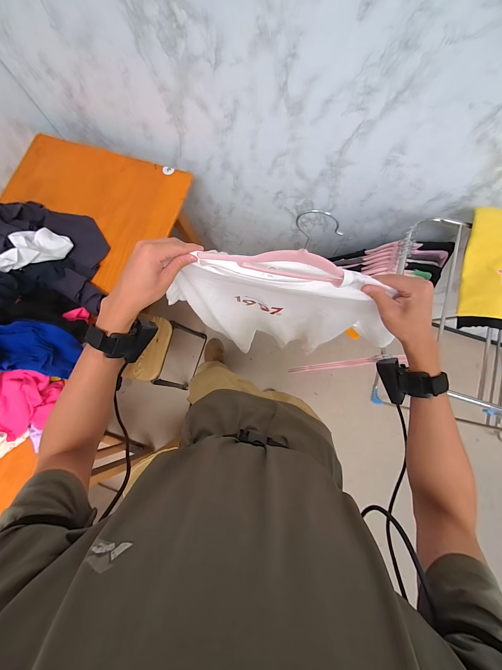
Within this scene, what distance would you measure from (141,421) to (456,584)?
1392 millimetres

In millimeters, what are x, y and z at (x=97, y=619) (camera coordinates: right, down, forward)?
(-91, 169, 148)

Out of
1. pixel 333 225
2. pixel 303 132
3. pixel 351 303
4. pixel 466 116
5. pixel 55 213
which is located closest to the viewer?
pixel 351 303

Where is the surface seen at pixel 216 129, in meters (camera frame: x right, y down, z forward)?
(-0.099, -0.592, 0.718)

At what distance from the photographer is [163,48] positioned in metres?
0.567

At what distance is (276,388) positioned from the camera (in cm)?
142.5

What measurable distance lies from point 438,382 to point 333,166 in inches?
26.29

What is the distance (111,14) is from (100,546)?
94.2cm

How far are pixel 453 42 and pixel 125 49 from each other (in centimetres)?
69.5

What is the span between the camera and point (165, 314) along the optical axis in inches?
51.52

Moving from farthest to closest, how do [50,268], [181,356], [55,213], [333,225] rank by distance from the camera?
[181,356], [333,225], [55,213], [50,268]

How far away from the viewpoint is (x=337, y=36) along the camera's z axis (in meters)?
0.469

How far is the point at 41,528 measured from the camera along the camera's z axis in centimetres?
22.1

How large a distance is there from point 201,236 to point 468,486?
1.330 meters

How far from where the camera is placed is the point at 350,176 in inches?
28.69

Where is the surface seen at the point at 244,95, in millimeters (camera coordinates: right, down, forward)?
(-15, -588, 613)

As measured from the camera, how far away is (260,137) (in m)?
0.699

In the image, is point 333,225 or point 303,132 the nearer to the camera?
point 303,132

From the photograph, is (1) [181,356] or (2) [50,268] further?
(1) [181,356]

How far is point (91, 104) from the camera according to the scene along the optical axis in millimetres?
771

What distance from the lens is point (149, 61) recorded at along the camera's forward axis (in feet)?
1.986

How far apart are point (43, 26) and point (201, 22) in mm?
422

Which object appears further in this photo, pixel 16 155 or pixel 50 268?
pixel 16 155
